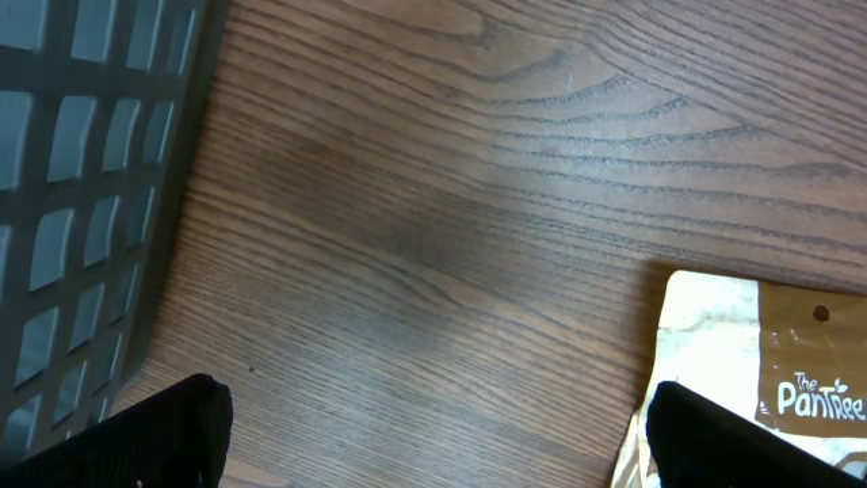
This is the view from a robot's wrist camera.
Vertical direction in the photo, the snack bag near column 763, row 343 to the grey basket near column 106, row 60: up.
direction to move the snack bag near column 763, row 343 to reach the grey basket near column 106, row 60, left or right: left
Compared with the snack bag near column 763, row 343, the grey basket near column 106, row 60 is, in distance from the camera, closer.
